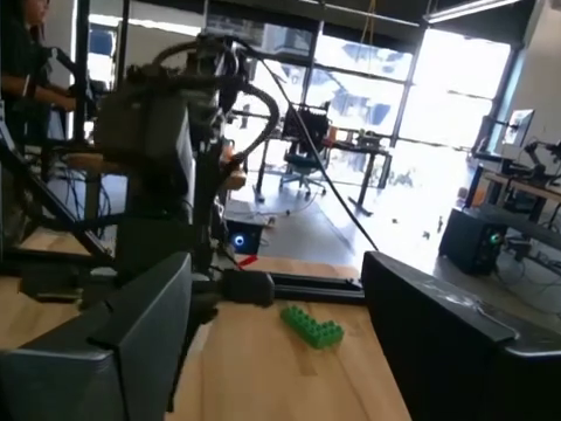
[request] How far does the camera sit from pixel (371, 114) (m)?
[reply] About 4.780 m.
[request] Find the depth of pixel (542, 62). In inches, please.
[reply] About 178.4 in.
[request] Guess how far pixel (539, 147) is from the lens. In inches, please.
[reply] About 141.3 in.
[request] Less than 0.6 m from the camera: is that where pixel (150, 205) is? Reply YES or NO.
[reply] YES.
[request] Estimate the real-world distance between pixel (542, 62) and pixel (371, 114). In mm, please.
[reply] About 1937 mm.
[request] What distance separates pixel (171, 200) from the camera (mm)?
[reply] About 288 mm.
